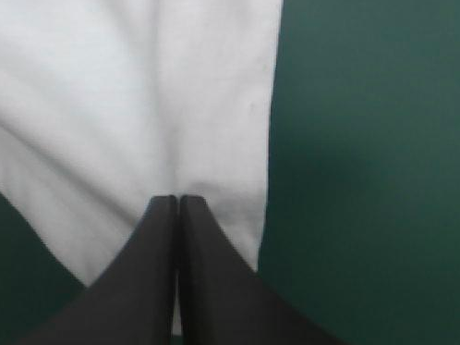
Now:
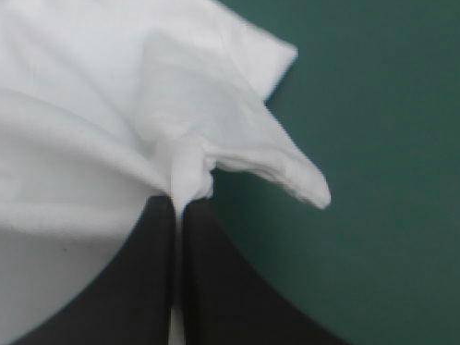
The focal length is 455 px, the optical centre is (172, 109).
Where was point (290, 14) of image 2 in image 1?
out of view
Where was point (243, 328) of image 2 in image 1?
on the gripper
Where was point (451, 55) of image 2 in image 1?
out of view
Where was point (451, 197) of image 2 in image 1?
out of view
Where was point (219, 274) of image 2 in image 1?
on the gripper
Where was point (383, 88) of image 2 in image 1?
out of view
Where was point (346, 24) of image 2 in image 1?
out of view
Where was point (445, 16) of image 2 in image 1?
out of view
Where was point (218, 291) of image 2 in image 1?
on the gripper
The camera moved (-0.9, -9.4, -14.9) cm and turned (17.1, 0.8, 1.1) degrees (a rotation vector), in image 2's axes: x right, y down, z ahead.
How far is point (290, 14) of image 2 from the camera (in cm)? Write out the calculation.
In image 1: out of view, so can't triangulate
Depth ≈ 33.8 cm
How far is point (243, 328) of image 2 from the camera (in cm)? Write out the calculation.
In image 1: it moves with the camera, so can't triangulate
Depth ≈ 6.4 cm
